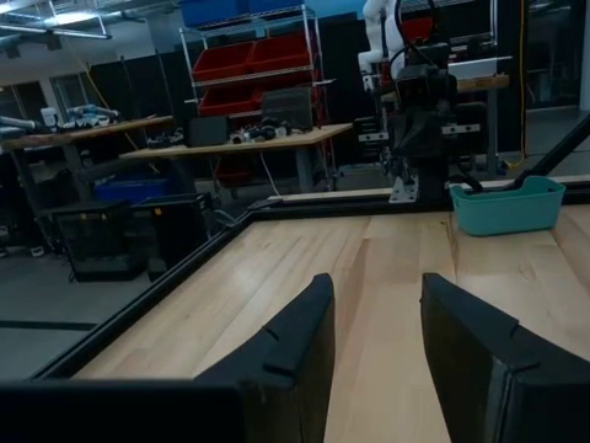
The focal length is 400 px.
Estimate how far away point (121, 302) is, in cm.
245.7
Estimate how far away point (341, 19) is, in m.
3.561
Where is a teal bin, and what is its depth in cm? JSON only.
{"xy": [521, 209], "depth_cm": 57.9}
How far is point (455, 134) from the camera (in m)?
0.551
